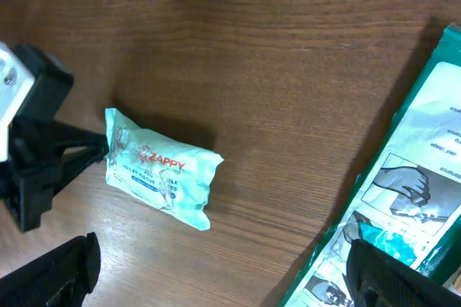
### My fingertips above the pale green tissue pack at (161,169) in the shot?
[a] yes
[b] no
b

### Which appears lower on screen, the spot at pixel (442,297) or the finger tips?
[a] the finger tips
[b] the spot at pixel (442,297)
b

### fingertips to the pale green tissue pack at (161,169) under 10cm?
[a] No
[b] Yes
a

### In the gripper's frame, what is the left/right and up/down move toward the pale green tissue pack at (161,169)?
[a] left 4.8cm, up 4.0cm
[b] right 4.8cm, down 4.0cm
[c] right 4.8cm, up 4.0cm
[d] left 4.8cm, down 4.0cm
d

